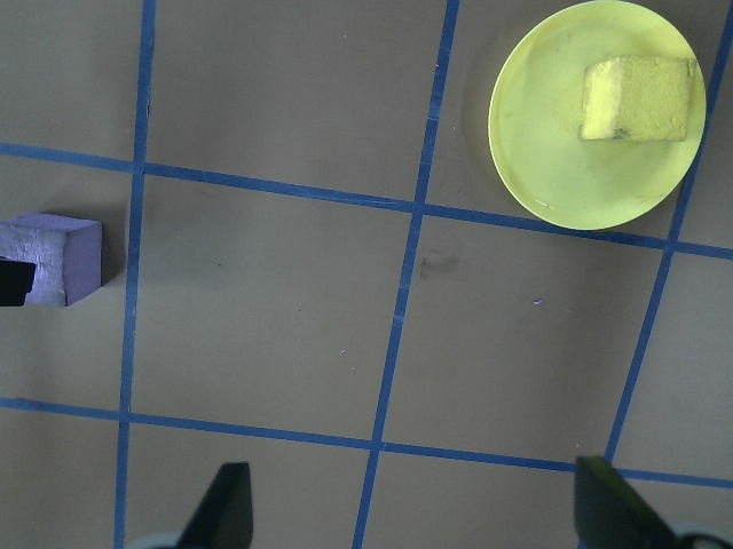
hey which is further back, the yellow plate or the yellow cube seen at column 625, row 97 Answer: I think the yellow plate.
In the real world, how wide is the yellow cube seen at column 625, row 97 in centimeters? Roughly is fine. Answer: Around 8 cm, I'd say.
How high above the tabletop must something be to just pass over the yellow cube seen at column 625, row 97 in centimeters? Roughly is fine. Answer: Its top is 6 cm up.
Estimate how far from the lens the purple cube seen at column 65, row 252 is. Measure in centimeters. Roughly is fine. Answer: Around 41 cm.
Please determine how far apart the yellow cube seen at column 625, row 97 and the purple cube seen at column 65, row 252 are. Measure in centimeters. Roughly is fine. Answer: Estimated: 44 cm.
